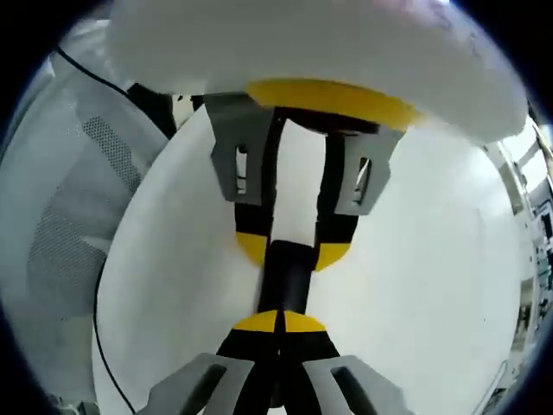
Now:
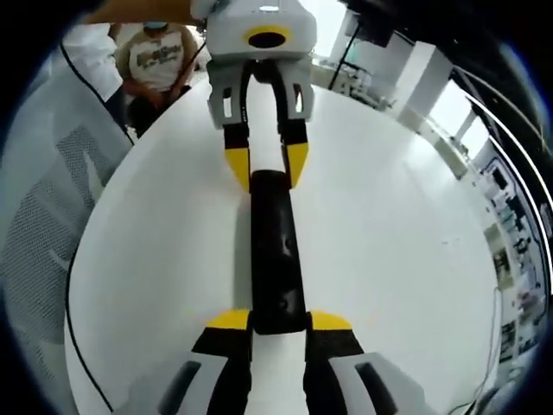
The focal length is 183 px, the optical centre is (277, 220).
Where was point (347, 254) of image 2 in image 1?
[387, 337]
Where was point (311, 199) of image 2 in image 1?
[375, 265]
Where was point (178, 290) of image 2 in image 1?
[205, 346]
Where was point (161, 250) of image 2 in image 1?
[190, 301]
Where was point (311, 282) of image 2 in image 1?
hidden
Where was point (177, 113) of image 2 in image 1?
hidden
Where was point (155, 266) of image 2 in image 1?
[182, 317]
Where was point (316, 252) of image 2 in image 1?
[357, 334]
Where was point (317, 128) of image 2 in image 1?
[399, 146]
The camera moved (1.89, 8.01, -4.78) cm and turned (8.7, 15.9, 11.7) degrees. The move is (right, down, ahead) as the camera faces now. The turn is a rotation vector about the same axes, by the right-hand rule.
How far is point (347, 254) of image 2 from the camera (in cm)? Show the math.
In image 1: (387, 337)
Lens distortion: too large to triangulate
Depth by eye: about 19.2 cm
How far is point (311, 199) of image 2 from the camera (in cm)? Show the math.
In image 1: (375, 265)
Lens distortion: too large to triangulate
Depth by eye: about 22.3 cm
